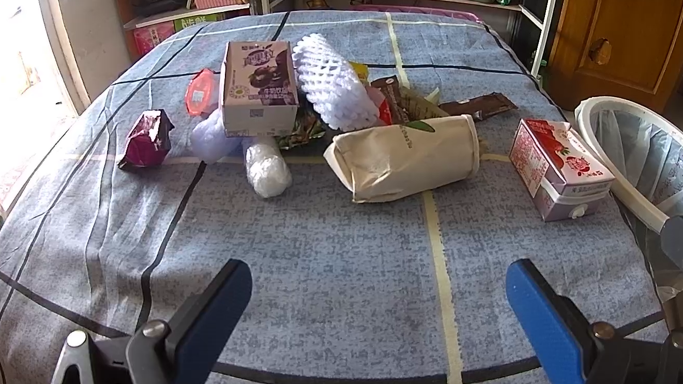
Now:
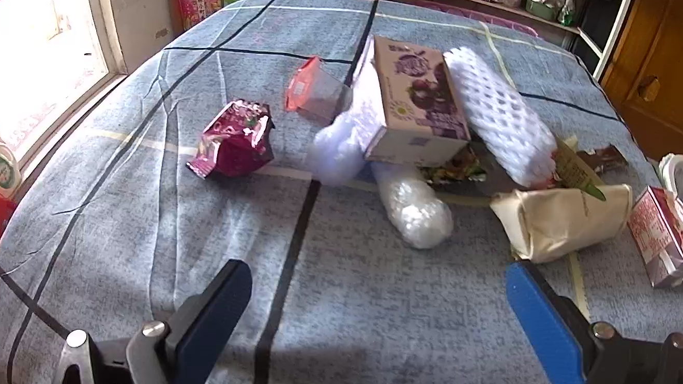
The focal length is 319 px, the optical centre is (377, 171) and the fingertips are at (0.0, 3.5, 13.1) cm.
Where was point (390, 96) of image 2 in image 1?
[232, 83]
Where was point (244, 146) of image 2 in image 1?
[147, 141]
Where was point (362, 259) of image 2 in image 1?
[226, 212]
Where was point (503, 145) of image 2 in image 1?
[318, 100]
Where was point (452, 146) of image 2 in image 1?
[286, 112]
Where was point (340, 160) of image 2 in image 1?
[210, 140]
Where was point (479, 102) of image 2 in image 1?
[308, 72]
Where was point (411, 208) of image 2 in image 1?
[255, 166]
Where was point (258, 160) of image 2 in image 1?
[159, 152]
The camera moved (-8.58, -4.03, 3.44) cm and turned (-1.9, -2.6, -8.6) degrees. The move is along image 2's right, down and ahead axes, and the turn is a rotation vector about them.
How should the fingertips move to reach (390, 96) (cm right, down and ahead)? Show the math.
Match in image 1: (232, 83)
Lens distortion: too large to triangulate
Depth ≈ 16.2 cm
Right of the camera = (x - centre x) × depth / focal length = (390 - 377) × 16.2 / 319 = 0.7 cm
Down from the camera = (y - centre y) × depth / focal length = (96 - 171) × 16.2 / 319 = -3.8 cm
Offset = (right, down, depth) - fingertips = (0.7, -3.8, 16.2) - (0.0, 3.5, 13.1) = (0.7, -7.3, 3.1) cm
Between the fingers? no
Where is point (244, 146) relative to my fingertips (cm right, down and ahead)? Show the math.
Match in image 1: (147, 141)
Lens distortion: too large to triangulate
Depth ≈ 16.7 cm
Right of the camera ≈ -7.4 cm
Down from the camera ≈ -1.4 cm
Offset = (right, down, depth) - fingertips = (-7.4, -1.4, 16.7) - (0.0, 3.5, 13.1) = (-7.4, -4.9, 3.6) cm
Between the fingers? no
